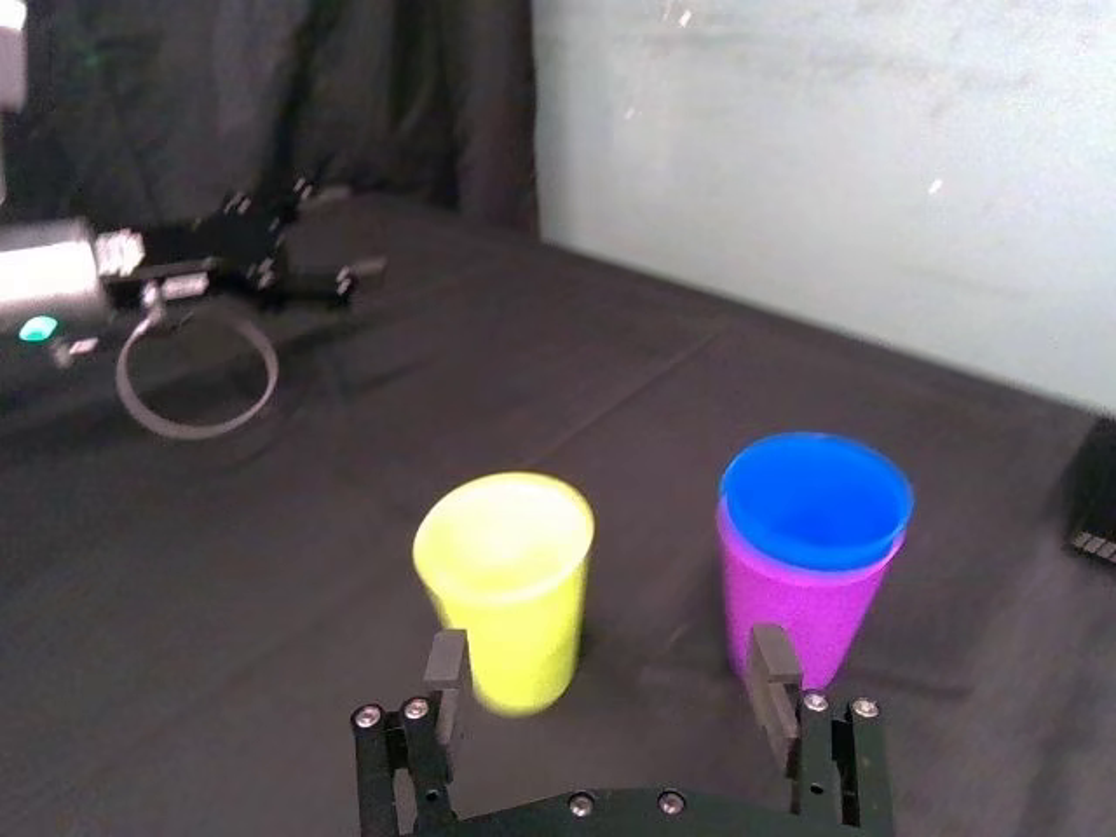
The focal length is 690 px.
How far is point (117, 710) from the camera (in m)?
0.29
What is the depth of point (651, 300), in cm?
59.6
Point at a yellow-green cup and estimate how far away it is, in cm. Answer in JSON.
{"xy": [520, 628], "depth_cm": 24.0}
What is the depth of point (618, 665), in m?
0.30
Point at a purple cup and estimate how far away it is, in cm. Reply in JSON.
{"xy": [820, 605], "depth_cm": 23.6}
